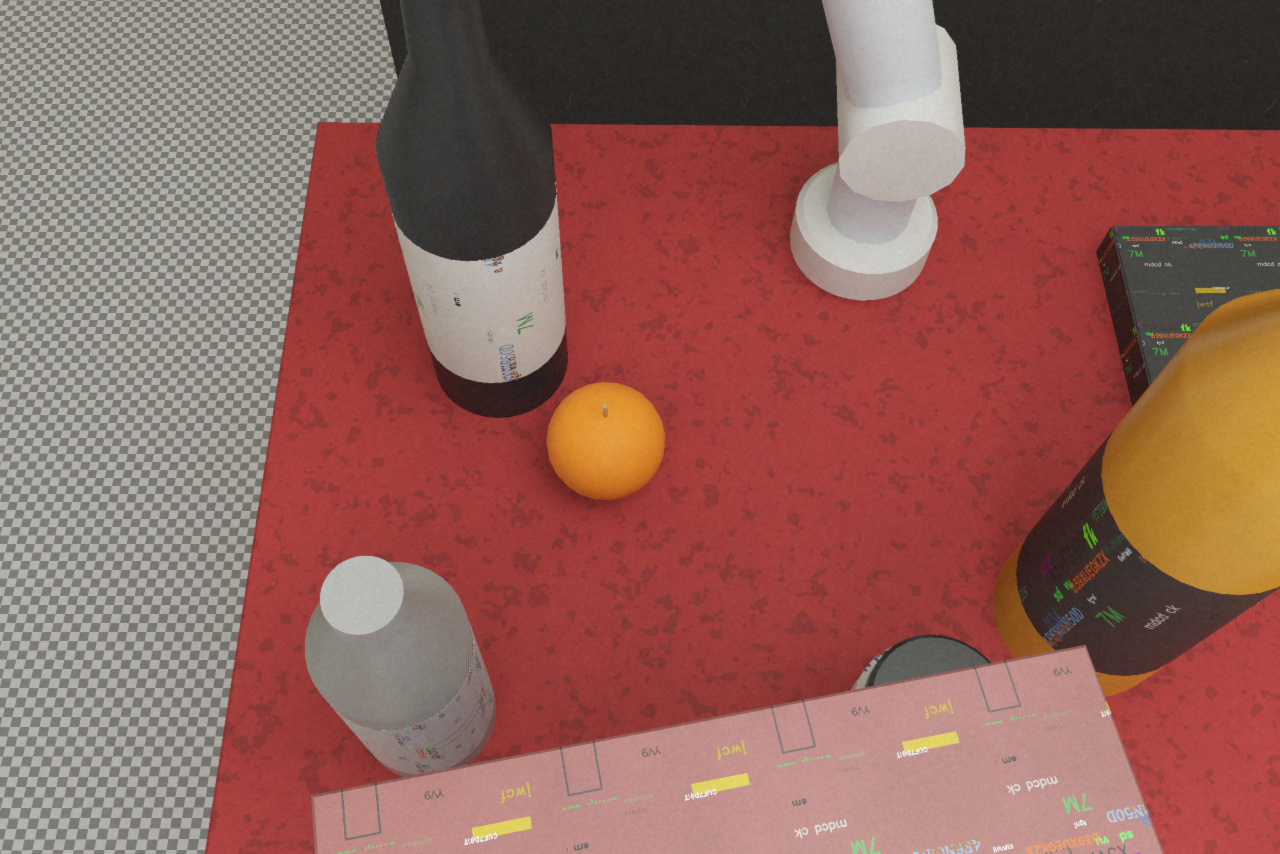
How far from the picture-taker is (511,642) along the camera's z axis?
60.2cm

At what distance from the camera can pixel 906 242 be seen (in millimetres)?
677

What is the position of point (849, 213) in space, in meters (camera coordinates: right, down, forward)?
(0.116, -0.119, 0.660)

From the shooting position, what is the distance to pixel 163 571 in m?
1.370

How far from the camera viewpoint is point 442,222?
1.652 ft

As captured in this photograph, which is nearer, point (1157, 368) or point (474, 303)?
point (474, 303)

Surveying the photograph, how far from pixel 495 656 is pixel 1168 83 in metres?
0.860

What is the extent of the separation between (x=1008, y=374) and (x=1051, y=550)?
172mm

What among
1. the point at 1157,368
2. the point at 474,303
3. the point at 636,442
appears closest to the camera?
the point at 474,303

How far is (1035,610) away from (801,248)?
24.9 centimetres

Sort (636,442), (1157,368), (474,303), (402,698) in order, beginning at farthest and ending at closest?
(1157,368) > (636,442) > (474,303) > (402,698)

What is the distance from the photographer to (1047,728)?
294 mm

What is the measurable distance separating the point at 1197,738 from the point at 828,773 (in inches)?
15.06

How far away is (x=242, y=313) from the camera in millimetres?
1531

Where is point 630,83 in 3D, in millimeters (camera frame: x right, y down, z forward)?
(-9, -314, 1088)

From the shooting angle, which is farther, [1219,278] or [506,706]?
[1219,278]

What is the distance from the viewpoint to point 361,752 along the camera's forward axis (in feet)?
1.890

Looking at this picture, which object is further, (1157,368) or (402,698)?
(1157,368)

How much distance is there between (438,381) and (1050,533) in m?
0.336

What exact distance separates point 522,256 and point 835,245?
0.216m

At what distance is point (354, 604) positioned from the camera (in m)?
0.428

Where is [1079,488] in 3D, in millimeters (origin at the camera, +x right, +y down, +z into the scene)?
(187, 26, 506)

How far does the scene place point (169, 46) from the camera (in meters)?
1.738
